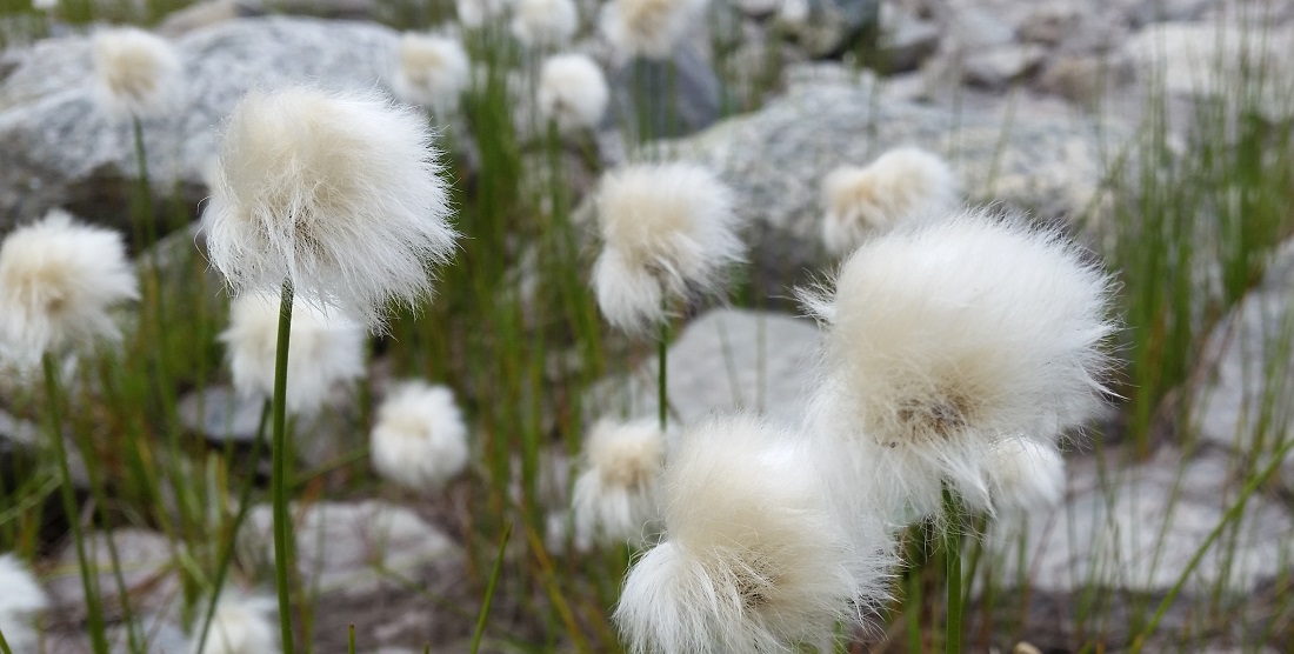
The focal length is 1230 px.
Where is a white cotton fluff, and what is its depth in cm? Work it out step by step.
Location: (955, 353)
Endpoints: (826, 448), (1079, 252)
Size in the image = sqrt((1079 - 826)^2 + (448 - 252)^2) = 320 px
Physical size: about 4.5 cm
Depth = focal length * physical size / size in the image = 1230 * 4.5 / 320 = 17.3 cm
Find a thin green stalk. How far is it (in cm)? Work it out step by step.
Location: (662, 373)
Endpoints: (662, 322), (662, 431)
Size in the image = 431 - 322 = 109 px
Physical size: about 2.3 cm
Depth = focal length * physical size / size in the image = 1230 * 2.3 / 109 = 26.0 cm
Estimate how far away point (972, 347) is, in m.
0.170
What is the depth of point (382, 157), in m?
0.196
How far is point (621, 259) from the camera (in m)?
0.277
